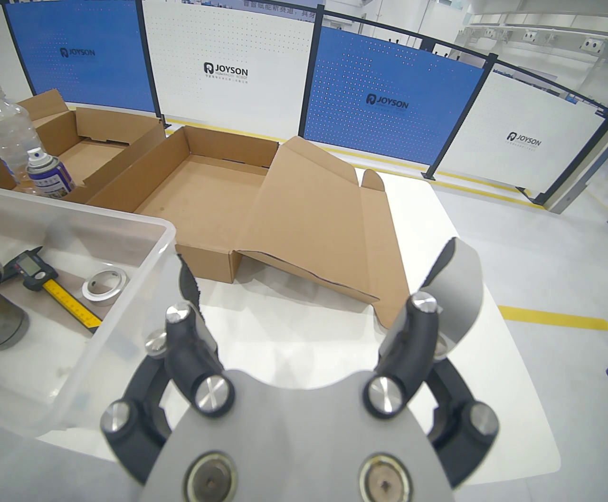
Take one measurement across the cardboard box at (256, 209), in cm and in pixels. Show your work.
True size ≈ 47.9 cm
Opposite edges: (121, 173), (398, 247)
Apparent size = √((398 − 121)² + (247 − 173)²) = 287 px
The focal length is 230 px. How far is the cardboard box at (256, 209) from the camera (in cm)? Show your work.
Distance from the camera = focal length × true size / apparent size = 230 × 47.9 / 287 = 38.4 cm
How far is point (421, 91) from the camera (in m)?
1.966
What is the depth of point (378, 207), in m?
0.488
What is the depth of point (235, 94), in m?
2.149
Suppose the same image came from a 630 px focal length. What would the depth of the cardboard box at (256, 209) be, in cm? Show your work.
Distance from the camera = focal length × true size / apparent size = 630 × 47.9 / 287 = 105.1 cm
